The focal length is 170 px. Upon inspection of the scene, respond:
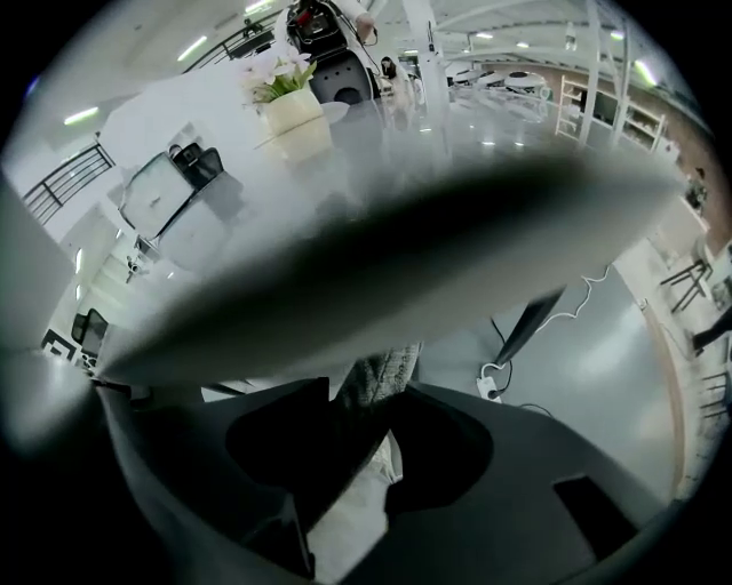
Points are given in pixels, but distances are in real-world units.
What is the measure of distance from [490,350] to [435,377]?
10.04 inches

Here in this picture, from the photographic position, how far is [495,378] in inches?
20.40

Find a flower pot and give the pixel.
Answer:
(295, 120)

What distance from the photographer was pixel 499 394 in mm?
469

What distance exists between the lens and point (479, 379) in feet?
1.756

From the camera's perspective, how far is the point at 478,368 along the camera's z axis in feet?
1.858

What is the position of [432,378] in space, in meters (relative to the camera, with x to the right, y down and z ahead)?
(0.278, 0.323, 0.601)

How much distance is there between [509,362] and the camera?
1.738 ft

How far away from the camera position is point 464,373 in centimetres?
57.6

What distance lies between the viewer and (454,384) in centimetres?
56.7

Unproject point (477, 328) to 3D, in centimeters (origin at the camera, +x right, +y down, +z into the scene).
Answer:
(49.4, 14.0, 64.4)

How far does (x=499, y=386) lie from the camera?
498mm
